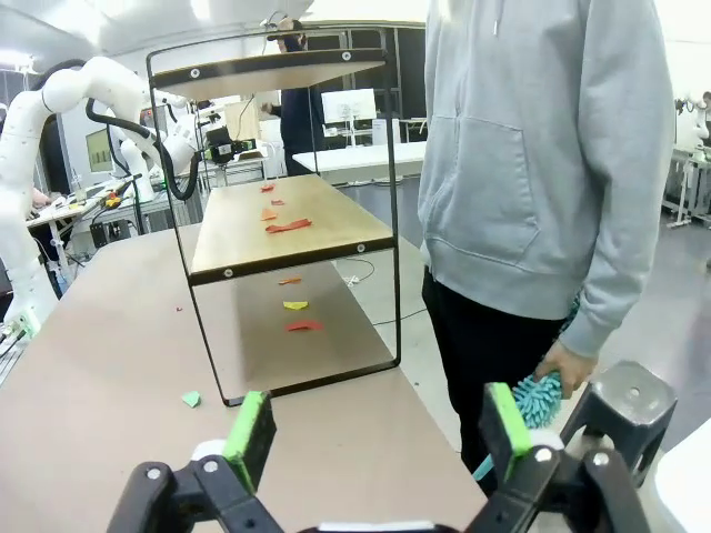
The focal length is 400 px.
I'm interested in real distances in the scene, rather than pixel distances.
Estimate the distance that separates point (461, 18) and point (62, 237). 270.9 cm
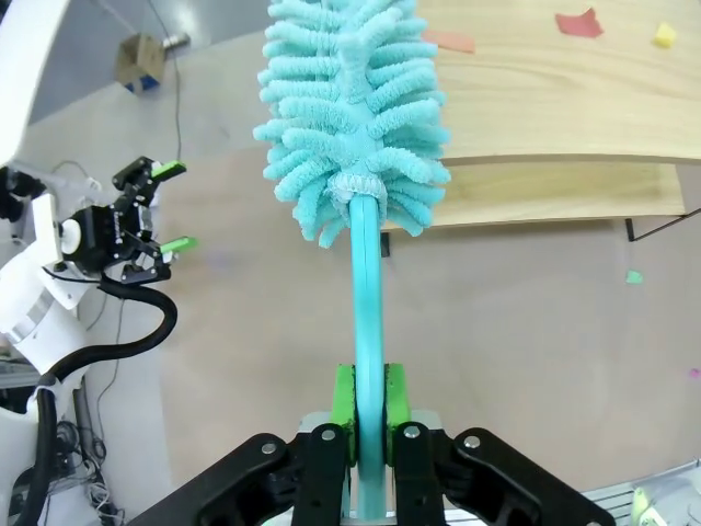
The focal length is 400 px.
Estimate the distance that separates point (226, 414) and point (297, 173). 57.6 cm
